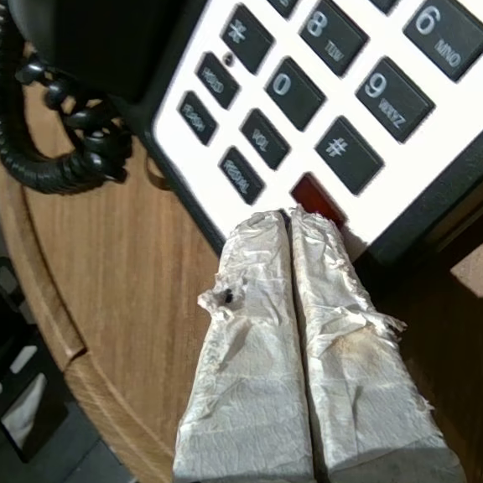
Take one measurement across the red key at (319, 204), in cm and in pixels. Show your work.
Physical size ≈ 1.5 cm
Opposite edges: (297, 181), (342, 227)
Apparent size = √((342 − 297)² + (227 − 181)²) = 64 px
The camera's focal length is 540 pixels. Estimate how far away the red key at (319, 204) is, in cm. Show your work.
Distance = focal length × physical size / apparent size = 540 × 1.5 / 64 = 12.7 cm
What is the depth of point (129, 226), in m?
0.217
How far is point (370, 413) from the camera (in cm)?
7.6
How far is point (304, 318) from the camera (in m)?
0.093
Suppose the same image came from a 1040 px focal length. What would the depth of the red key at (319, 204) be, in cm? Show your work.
Distance = focal length × physical size / apparent size = 1040 × 1.5 / 64 = 24.4 cm
